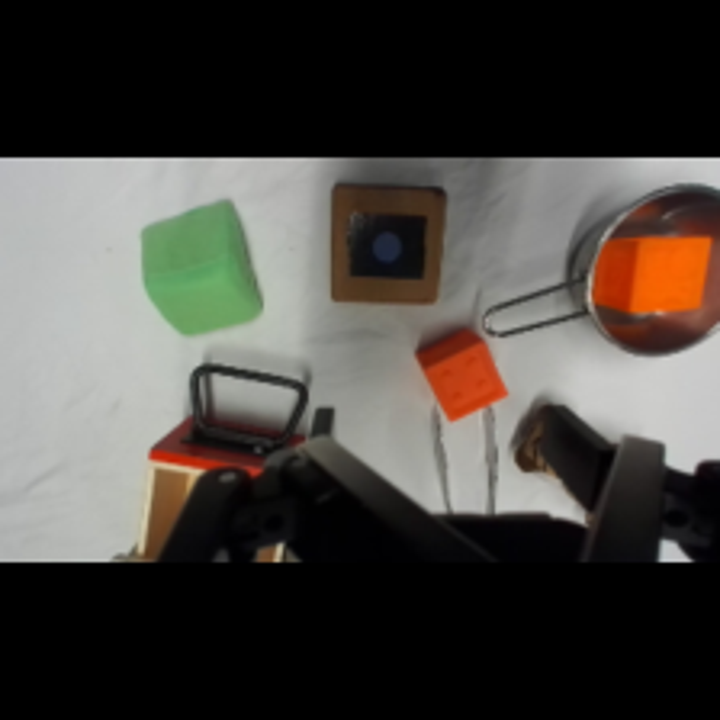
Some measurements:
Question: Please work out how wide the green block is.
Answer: 8.0 cm.

